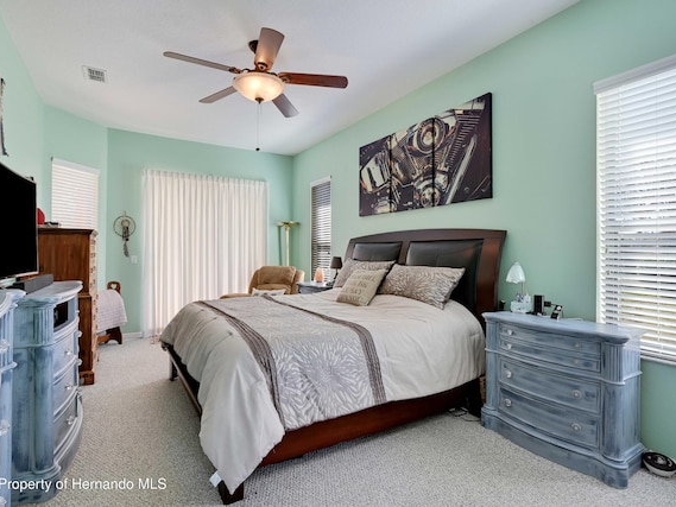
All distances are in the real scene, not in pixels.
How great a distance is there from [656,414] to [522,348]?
2.51 ft

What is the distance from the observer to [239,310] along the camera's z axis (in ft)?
9.44

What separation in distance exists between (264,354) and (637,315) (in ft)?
7.31

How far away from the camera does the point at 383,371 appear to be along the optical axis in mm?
2210

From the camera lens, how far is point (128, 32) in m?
2.73

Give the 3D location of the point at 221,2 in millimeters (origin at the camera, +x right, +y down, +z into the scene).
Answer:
(-794, -1706, 2410)

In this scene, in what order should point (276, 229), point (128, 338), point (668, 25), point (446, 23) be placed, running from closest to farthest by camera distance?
1. point (668, 25)
2. point (446, 23)
3. point (128, 338)
4. point (276, 229)

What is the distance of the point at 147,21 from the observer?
102 inches

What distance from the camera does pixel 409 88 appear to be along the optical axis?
3751 millimetres

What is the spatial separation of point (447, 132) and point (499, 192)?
2.67ft

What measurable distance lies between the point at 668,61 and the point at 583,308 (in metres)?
1.51

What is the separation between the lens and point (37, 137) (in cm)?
375

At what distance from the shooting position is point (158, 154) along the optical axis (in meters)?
5.23

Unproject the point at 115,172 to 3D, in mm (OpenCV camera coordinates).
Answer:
(-3123, -1136, 4942)

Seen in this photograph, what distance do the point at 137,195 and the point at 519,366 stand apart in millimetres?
5156

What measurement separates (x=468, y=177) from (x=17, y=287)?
3.26 m

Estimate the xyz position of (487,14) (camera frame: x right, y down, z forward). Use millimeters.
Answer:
(1067, -1708, 2575)

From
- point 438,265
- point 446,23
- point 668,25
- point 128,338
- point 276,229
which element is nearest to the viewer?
point 668,25

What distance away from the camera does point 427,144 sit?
11.8 ft

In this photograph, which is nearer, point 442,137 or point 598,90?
point 598,90

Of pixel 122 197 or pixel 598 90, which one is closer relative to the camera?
pixel 598 90

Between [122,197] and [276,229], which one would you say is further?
[276,229]

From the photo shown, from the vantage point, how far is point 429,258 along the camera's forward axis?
3.34 m
